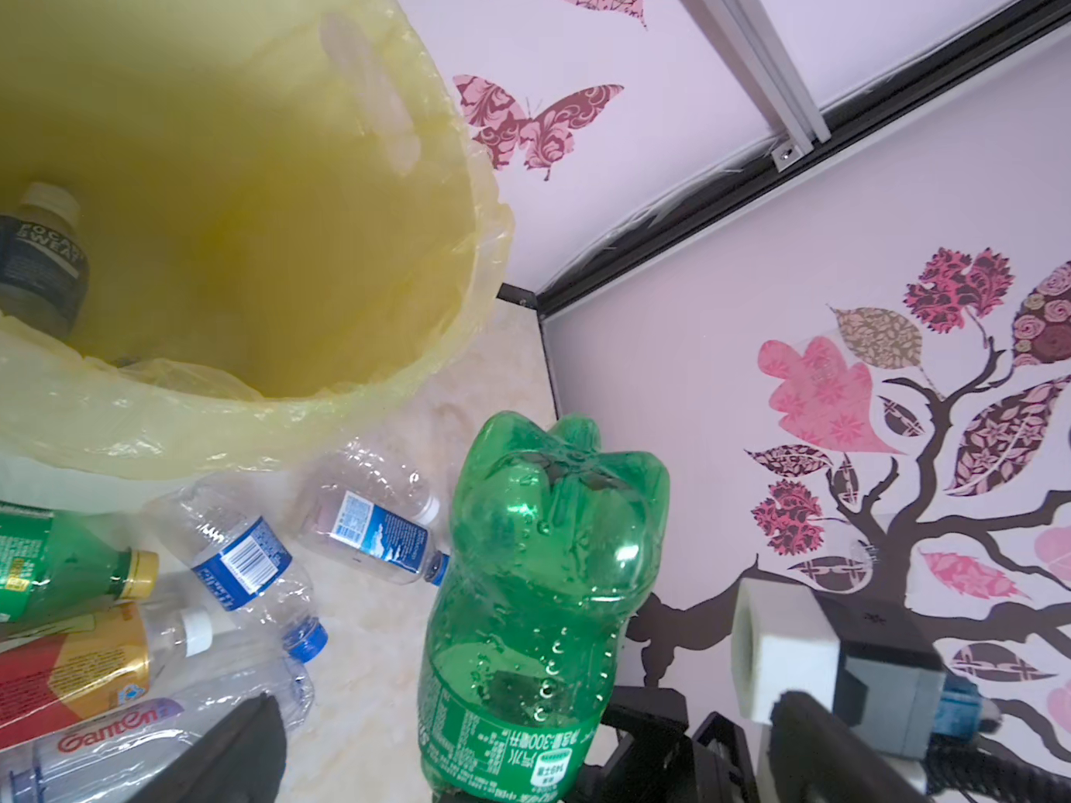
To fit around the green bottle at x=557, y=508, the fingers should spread 5 cm.
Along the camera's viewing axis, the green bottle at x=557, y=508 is 13 cm out.
